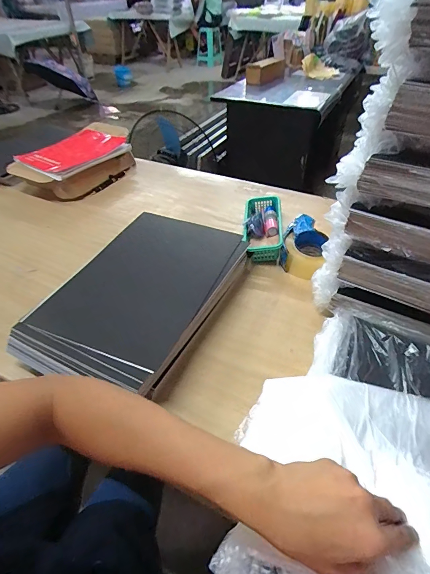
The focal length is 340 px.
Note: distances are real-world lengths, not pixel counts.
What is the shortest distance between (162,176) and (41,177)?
37.8 centimetres

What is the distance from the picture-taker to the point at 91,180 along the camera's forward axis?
1.087m

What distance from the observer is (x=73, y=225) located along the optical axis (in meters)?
0.953

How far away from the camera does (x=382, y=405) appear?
407mm

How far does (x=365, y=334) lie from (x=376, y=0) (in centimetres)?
39.7

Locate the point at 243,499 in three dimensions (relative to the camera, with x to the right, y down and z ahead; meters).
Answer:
(0.022, 0.163, 0.258)

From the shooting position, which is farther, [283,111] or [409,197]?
[283,111]

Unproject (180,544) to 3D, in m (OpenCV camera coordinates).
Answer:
(-0.118, 0.883, 1.152)

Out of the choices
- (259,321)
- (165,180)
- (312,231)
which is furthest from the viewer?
(165,180)

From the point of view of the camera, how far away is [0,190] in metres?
1.159

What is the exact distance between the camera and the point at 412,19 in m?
0.332

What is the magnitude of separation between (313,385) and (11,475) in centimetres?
57.9

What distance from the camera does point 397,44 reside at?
1.175 feet

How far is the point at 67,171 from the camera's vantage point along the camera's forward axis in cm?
103.1

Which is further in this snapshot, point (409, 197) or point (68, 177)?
point (68, 177)

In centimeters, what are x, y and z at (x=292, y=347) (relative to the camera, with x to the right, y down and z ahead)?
(13.9, 10.8, 60.1)

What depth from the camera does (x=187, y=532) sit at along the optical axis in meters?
1.171

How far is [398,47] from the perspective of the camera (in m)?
0.361

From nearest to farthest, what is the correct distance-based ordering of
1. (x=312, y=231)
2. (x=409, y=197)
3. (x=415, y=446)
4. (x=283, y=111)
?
(x=415, y=446), (x=409, y=197), (x=312, y=231), (x=283, y=111)

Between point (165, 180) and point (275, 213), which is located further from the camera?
point (165, 180)

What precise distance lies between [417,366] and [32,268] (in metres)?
0.819

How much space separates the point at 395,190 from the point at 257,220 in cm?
43.1

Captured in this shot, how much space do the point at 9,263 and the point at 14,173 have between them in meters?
0.395
